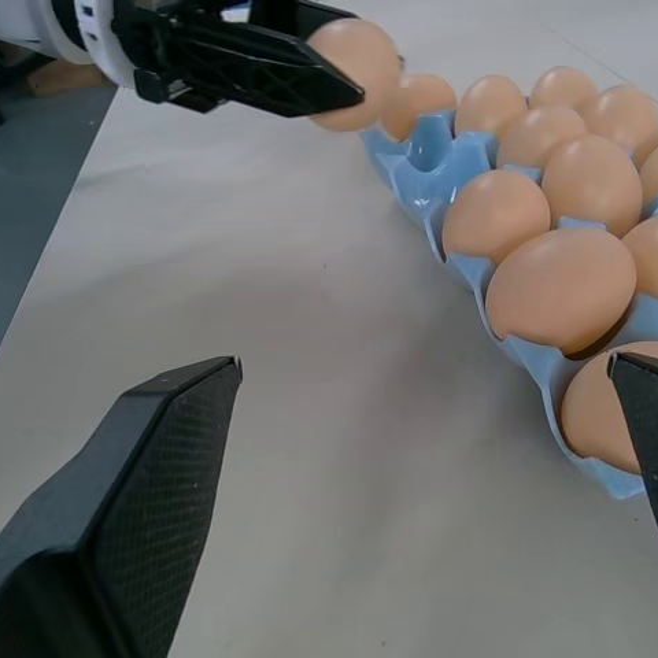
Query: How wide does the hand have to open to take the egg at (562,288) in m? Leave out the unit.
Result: 0.044
